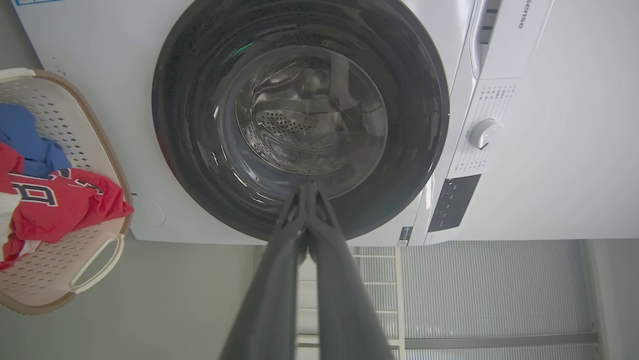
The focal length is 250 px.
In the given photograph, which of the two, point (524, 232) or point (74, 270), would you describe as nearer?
point (74, 270)

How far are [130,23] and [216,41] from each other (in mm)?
144

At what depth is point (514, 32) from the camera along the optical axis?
365 millimetres

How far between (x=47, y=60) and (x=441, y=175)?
75.0 centimetres

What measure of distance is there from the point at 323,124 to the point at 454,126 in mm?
243

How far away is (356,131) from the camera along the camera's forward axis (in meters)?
0.473

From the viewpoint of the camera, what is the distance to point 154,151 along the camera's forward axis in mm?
483

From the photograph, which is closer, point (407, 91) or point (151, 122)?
point (407, 91)

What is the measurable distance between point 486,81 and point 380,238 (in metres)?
0.392

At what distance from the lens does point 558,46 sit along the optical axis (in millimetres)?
381

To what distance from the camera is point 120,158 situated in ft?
1.616

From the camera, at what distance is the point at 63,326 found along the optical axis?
18.16 inches

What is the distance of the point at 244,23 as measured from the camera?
1.120ft

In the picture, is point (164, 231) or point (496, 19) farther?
point (164, 231)

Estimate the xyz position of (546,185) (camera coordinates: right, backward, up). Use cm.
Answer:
(53.5, -54.7, -2.9)

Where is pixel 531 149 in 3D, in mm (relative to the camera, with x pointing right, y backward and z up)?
(447, -493, 49)

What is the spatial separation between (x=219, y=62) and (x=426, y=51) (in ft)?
1.013

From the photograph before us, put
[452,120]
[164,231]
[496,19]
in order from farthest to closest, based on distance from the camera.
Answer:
[164,231]
[452,120]
[496,19]

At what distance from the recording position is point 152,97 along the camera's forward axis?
0.393 m

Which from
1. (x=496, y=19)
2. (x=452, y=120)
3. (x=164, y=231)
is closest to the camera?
(x=496, y=19)

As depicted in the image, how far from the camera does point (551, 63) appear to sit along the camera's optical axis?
0.398 m

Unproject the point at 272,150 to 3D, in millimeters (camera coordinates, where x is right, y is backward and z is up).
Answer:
(-96, -532, 50)

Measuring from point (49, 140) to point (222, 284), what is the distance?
1.051 m
